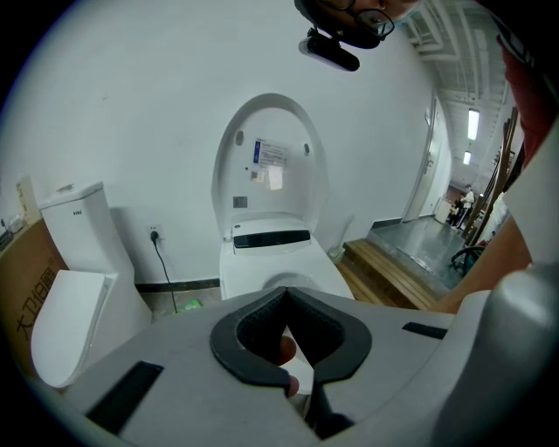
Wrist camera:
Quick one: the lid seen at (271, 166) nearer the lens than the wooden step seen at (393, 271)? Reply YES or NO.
YES.
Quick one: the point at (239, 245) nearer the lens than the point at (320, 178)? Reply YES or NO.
YES.
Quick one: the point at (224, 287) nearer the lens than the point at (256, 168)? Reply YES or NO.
YES.
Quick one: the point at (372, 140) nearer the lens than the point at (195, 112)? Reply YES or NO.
NO.
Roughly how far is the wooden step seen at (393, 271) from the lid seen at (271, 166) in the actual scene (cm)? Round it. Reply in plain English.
113 centimetres or so.
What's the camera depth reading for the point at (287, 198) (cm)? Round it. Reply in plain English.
Around 52 centimetres.
